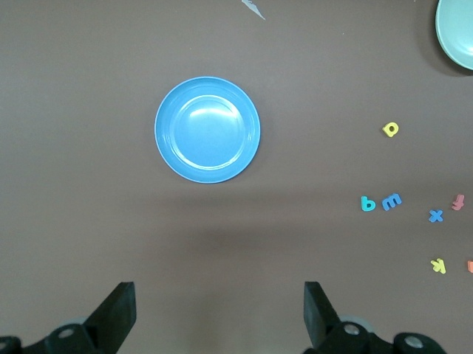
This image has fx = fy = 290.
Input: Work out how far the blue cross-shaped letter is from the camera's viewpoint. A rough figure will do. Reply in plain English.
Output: Maybe 58 centimeters.
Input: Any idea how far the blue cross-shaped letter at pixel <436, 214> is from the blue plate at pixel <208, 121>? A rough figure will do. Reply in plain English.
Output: ~50 centimeters
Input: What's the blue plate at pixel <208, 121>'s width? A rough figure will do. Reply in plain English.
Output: roughly 19 centimeters
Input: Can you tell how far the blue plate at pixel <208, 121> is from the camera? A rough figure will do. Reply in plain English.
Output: That's 55 centimeters.
